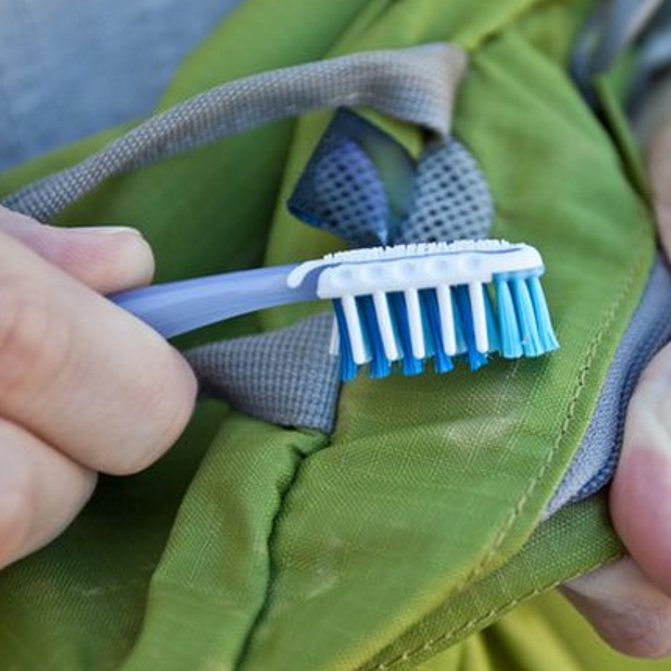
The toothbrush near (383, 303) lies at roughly 23 cm from the camera.
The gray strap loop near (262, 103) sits 26 cm from the camera.
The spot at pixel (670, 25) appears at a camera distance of 35 cm.
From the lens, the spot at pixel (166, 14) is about 30 cm away.
